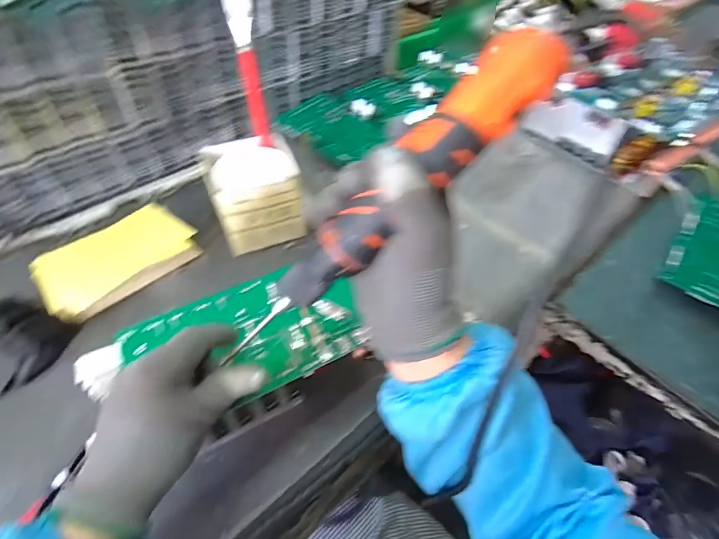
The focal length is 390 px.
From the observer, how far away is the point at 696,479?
25.93 inches

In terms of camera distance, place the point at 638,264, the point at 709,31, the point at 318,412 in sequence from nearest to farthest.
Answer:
the point at 318,412, the point at 638,264, the point at 709,31

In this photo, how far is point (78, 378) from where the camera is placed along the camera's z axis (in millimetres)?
349

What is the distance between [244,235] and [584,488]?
461 millimetres

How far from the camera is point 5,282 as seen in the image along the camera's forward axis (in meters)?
0.486

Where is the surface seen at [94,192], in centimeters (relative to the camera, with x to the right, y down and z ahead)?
(-42.4, -12.4, 62.0)

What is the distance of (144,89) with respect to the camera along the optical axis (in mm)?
584

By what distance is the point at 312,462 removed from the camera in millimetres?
380

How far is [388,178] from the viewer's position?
0.753 ft

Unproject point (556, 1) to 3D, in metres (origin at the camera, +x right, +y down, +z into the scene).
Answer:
(0.615, -0.835, 1.211)

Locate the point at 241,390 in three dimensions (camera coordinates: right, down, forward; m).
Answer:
(-0.089, 0.091, 0.293)

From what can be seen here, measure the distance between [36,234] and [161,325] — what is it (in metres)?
0.367

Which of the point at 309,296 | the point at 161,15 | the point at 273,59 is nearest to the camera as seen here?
the point at 309,296

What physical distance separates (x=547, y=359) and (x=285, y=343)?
628mm

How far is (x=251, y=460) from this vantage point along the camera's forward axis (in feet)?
1.250

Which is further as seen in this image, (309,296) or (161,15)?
(161,15)

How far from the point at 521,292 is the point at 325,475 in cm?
36.5

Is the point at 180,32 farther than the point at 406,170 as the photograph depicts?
Yes

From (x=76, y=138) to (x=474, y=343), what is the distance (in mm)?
628

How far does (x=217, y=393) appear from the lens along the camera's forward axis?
28.5 centimetres

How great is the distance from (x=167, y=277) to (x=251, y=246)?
0.118 m

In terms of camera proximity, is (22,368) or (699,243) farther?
(699,243)

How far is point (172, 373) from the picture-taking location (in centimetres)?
27.4
